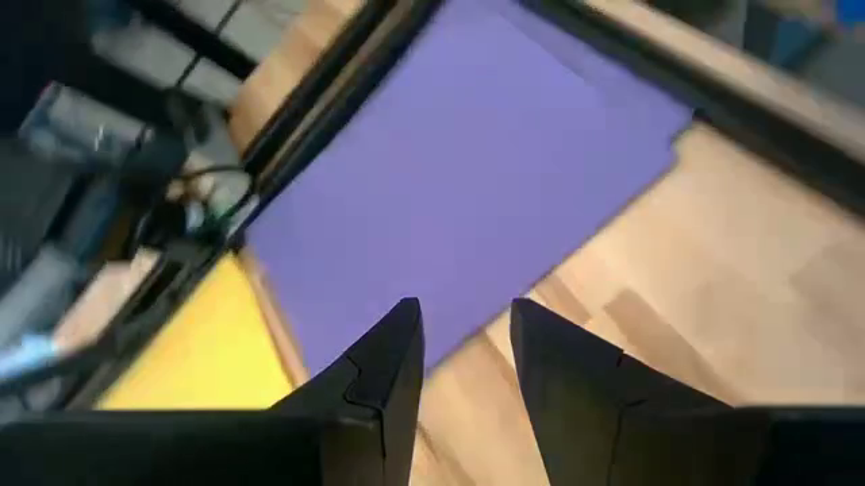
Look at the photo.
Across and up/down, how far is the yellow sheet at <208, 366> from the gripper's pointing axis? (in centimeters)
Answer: It's 22.5 centimeters to the left and 19.8 centimeters down in the gripper's frame.
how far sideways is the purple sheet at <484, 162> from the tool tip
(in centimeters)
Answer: About 2.5 centimeters to the right, I think.
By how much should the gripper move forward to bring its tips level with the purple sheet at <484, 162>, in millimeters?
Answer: It's 219 millimeters.
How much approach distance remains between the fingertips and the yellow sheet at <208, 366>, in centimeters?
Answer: The yellow sheet at <208, 366>: 25.1 centimeters.
